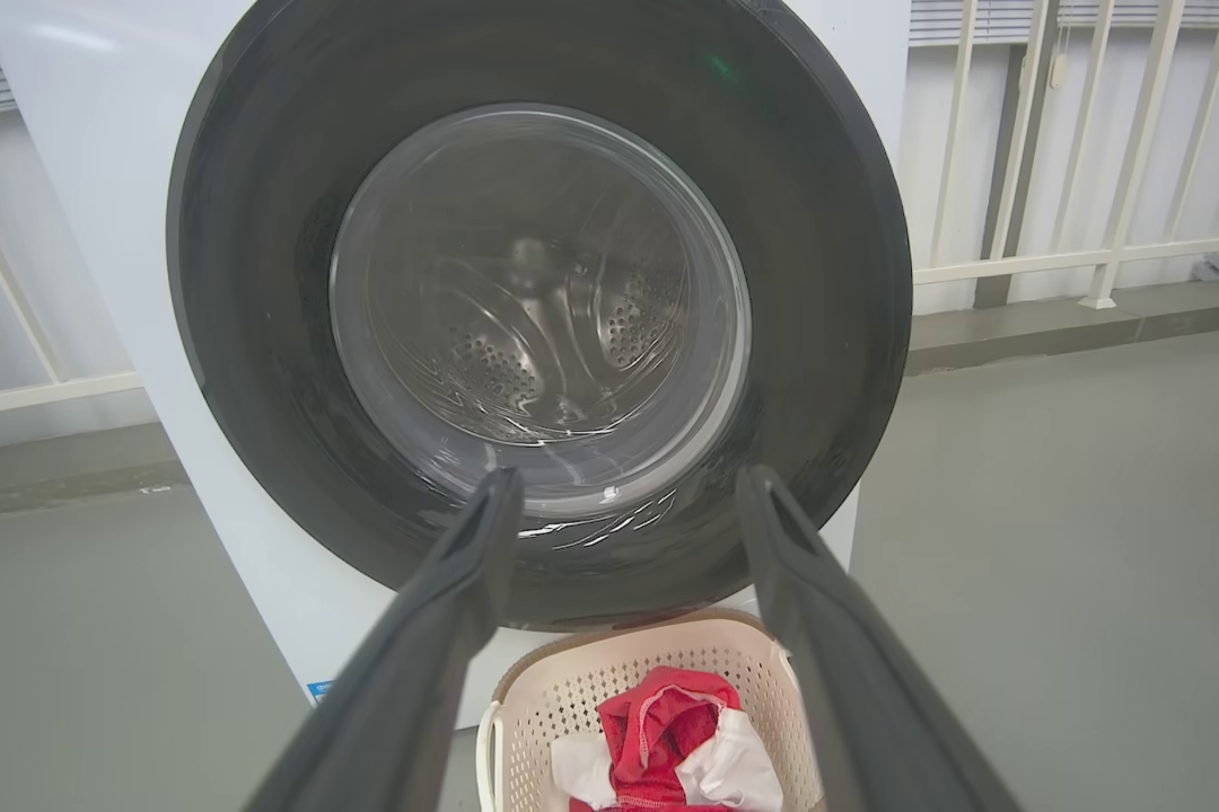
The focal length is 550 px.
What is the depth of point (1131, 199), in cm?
154.6
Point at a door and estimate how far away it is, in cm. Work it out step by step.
Position in the image: (809, 282)
Opposite edges: (175, 315), (910, 315)
Span in pixels = 910 - 175 = 735 px
True span ≈ 49.1 cm
Distance from the camera = focal length · true span / span in pixels = 550 · 49.1 / 735 = 36.7 cm
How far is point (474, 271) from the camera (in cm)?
45.5
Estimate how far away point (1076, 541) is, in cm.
86.6
